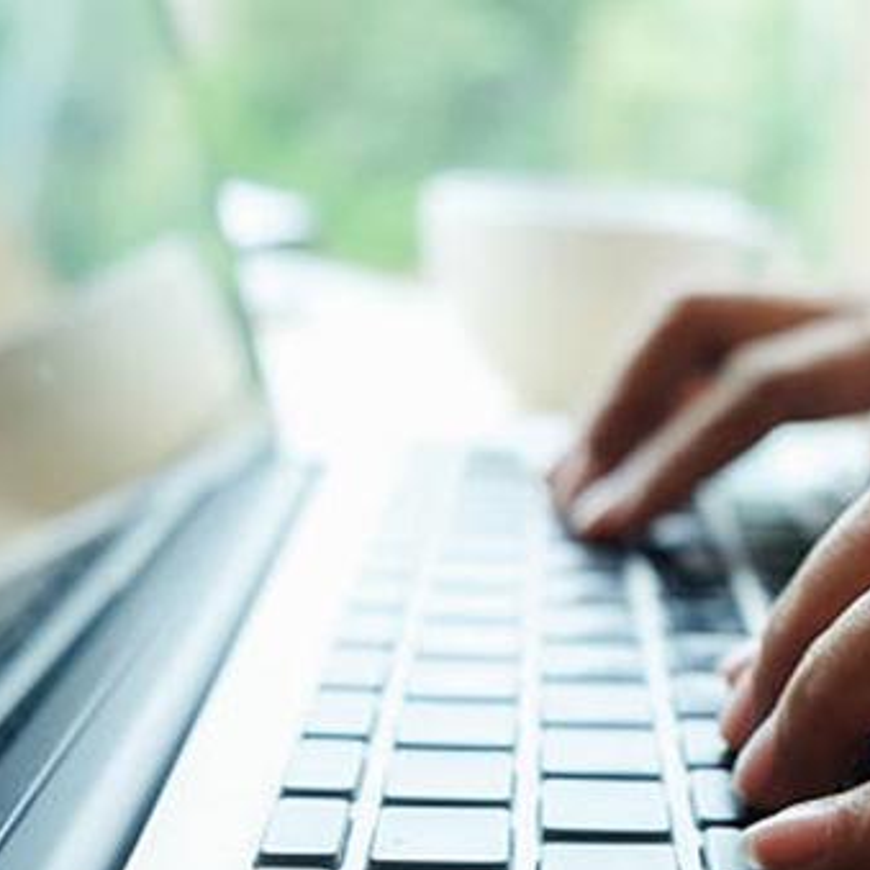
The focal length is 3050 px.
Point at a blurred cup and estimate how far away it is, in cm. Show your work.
Location: (576, 268)
Opposite edges: (435, 283), (776, 242)
Apparent size = √((776 − 435)² + (283 − 242)²) = 343 px
Actual size ≈ 11.0 cm
Distance from the camera = focal length × actual size ÷ apparent size = 3050 × 11.0 ÷ 343 = 97.8 cm
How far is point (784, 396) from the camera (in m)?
0.767
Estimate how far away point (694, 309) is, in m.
0.799
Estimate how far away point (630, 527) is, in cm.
75.2
